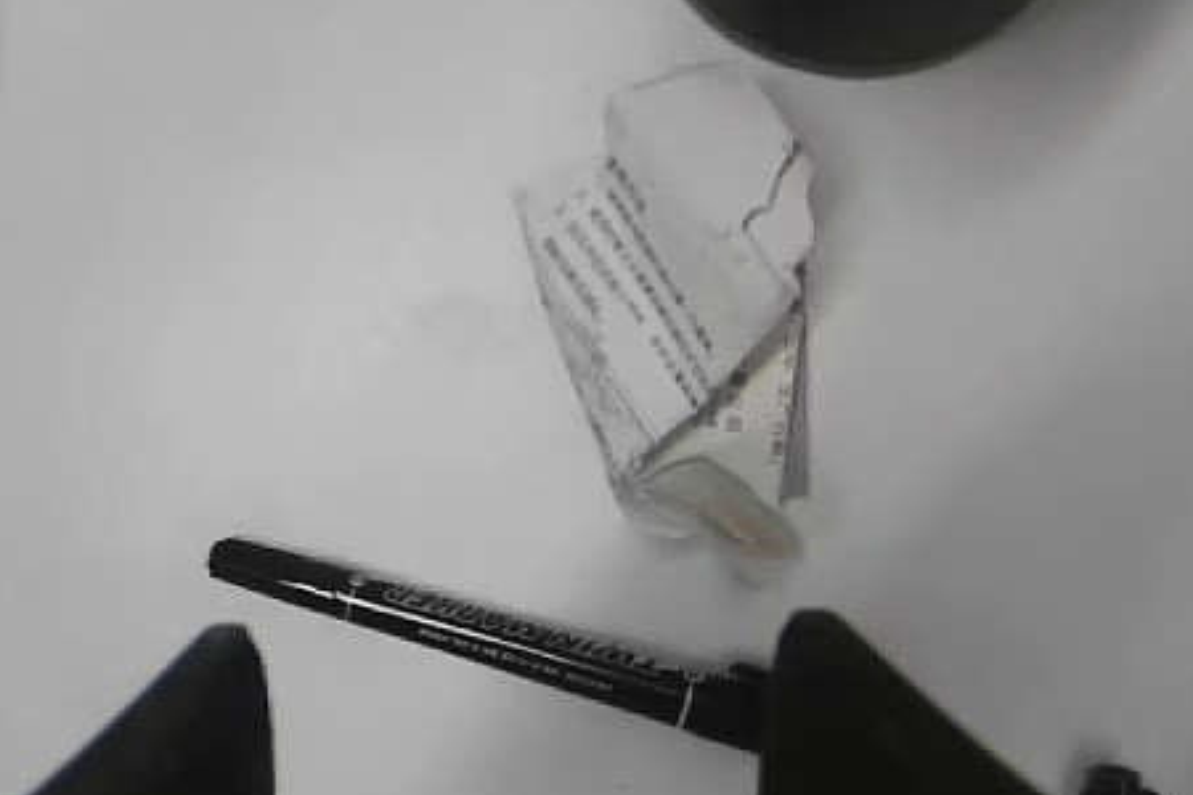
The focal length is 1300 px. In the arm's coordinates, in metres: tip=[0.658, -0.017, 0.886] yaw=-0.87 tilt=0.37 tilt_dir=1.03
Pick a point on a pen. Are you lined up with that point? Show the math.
Pen: at (478, 629)
Spot straight below the gripper: (587, 535)
Offset right in the image ≈ -0.019 m
Offset up in the image ≈ -0.017 m
Image right, in the arm's axes = (cos(yaw), sin(yaw)) = (cos(-0.87), sin(-0.87)) = (0.645, -0.764)
Image up, in the arm's axes = (-sin(yaw), cos(yaw)) = (0.764, 0.645)
Move = offset right × image right + offset up × image up = -0.019 × (0.645, -0.764) + (-0.017) × (0.764, 0.645) = (-0.025, 0.004) m
New position = tip + move = (0.658, -0.017) + (-0.025, 0.004) = (0.633, -0.013) m
Length of the move = √((-0.025)² + 0.004²) = 0.025 m
Lined up (within 0.02 m)? 0.025 ≥ 0.02, so no
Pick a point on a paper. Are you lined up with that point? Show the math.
Paper: at (687, 311)
Spot straight below the gripper: (587, 535)
Offset right in the image ≈ 0.017 m
Offset up in the image ≈ 0.040 m
Image right, in the arm's axes = (cos(yaw), sin(yaw)) = (cos(-0.87), sin(-0.87)) = (0.645, -0.764)
Image up, in the arm's axes = (-sin(yaw), cos(yaw)) = (0.764, 0.645)
Move = offset right × image right + offset up × image up = 0.017 × (0.645, -0.764) + 0.040 × (0.764, 0.645) = (0.042, 0.013) m
New position = tip + move = (0.658, -0.017) + (0.042, 0.013) = (0.700, -0.004) m
Length of the move = √(0.042² + 0.013²) = 0.044 m
Lined up (within 0.02 m)? 0.044 ≥ 0.02, so no
